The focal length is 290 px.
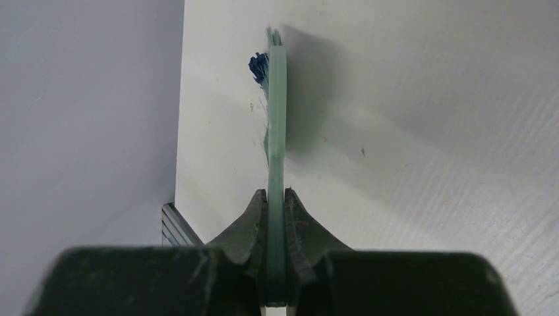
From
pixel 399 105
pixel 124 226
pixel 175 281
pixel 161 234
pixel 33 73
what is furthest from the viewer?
pixel 161 234

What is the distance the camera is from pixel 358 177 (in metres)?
0.222

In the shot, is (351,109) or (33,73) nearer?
(351,109)

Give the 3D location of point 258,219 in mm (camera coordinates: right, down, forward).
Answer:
(-7, 20, 97)

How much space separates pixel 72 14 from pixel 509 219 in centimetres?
44.5

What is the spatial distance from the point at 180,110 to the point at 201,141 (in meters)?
0.070

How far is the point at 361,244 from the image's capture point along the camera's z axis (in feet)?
0.760

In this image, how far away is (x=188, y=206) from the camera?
0.465m

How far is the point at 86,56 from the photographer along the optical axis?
1.142 feet

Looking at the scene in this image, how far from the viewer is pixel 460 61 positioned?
0.159 metres

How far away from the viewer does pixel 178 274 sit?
3.2 cm

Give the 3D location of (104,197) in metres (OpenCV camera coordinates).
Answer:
(-0.287, 0.061, 0.461)

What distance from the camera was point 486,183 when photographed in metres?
0.161

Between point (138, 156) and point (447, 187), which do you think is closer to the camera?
point (447, 187)

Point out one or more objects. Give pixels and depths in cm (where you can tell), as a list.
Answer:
- dark blue tuft (259,66)
- thin green brush (277,126): 12.9 cm

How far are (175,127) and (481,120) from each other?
0.425m

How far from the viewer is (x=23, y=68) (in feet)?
1.033

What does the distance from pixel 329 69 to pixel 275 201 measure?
0.475 ft
